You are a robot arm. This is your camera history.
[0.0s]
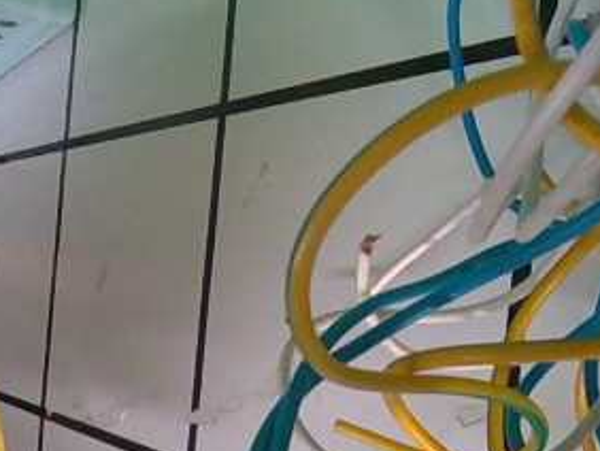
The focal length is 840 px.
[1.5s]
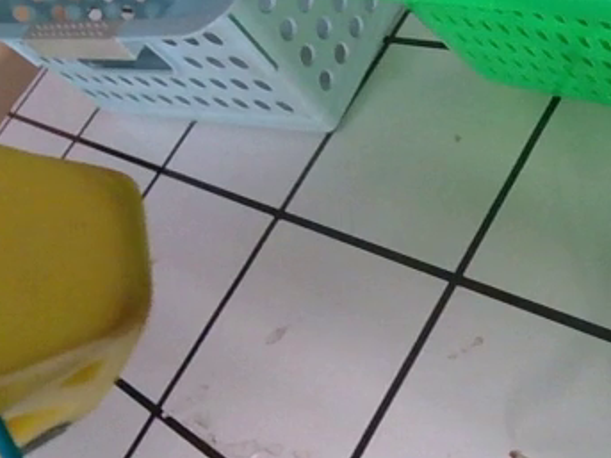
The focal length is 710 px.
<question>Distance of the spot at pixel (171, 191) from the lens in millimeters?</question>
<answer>376 mm</answer>
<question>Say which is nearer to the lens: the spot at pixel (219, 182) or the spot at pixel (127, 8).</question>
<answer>the spot at pixel (219, 182)</answer>
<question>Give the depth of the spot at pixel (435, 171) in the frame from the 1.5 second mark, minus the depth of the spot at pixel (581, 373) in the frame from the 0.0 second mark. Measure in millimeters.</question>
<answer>139 mm</answer>
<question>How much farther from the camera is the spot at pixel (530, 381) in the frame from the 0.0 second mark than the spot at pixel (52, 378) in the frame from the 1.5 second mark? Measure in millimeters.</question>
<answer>79 mm</answer>
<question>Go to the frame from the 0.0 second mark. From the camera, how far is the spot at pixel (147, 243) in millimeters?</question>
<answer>258 mm</answer>
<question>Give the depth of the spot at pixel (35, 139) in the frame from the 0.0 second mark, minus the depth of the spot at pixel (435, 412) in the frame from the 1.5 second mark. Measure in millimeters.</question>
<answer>107 mm</answer>
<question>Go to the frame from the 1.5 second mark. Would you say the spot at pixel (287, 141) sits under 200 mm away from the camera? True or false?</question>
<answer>false</answer>
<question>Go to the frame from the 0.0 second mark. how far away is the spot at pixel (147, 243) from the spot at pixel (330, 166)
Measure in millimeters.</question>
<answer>82 mm</answer>
